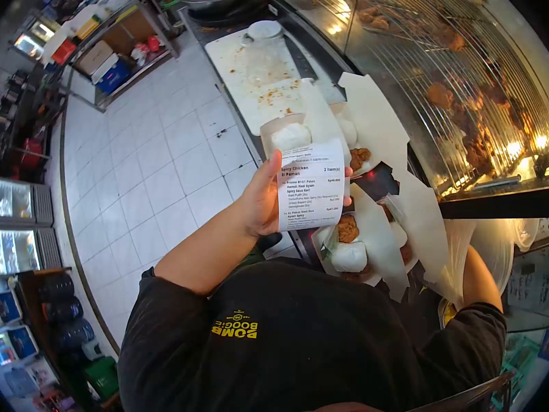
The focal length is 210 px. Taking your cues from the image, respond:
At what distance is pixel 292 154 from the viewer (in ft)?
0.79

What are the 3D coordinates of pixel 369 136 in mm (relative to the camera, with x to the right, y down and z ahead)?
(236, -173, 463)

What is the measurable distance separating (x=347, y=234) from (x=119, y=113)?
2206mm

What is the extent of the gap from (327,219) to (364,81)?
33.7cm

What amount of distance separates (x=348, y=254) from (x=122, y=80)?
7.364ft

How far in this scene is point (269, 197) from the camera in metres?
0.23

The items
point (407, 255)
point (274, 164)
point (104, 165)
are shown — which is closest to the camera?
point (274, 164)

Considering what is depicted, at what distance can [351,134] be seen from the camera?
502 mm

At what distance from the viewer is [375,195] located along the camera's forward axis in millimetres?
510

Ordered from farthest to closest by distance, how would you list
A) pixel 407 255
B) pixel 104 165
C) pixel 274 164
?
pixel 104 165
pixel 407 255
pixel 274 164

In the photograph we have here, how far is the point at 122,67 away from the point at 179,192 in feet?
4.49

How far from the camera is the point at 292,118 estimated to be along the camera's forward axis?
0.49 meters

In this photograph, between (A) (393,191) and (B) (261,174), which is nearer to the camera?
(B) (261,174)

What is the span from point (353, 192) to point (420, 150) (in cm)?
19.7

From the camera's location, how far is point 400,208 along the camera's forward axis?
0.44 metres

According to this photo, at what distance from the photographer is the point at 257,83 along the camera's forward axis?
53.3cm

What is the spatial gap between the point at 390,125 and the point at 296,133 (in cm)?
21.7

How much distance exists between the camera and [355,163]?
48.6 centimetres

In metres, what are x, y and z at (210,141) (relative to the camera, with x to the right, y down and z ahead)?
(-0.436, -0.450, 1.362)

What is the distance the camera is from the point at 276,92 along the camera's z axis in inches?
20.88

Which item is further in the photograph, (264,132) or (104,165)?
(104,165)

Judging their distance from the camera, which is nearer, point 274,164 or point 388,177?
point 274,164

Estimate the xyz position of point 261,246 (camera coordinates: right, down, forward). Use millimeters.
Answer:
(-73, 219, 1136)
